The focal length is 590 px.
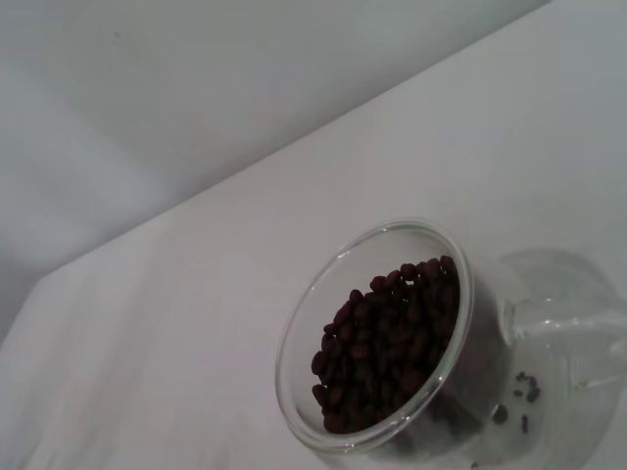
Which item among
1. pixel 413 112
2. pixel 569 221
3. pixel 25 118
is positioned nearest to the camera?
pixel 569 221

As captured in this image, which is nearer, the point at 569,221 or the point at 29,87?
the point at 569,221

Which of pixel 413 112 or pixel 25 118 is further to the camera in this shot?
pixel 25 118

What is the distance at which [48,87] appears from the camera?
511 millimetres

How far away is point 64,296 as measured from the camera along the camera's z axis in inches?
27.79

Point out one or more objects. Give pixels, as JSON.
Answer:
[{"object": "glass", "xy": [324, 324]}]

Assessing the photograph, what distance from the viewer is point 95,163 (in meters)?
0.59

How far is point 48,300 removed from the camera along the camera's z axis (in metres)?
0.74

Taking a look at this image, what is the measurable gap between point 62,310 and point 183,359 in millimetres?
321

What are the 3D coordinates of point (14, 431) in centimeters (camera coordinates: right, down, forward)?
(-30.2, 19.3, 59.1)

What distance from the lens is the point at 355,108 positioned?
47.2 centimetres

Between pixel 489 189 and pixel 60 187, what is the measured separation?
0.49m

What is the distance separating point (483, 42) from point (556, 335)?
21.7 cm

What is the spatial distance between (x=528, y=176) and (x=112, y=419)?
354mm

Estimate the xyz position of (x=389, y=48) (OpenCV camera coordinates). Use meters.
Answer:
(0.049, -0.134, 0.424)

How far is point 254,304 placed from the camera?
40.1cm

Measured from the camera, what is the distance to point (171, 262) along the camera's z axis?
0.54 meters

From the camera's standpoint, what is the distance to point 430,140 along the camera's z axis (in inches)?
14.10
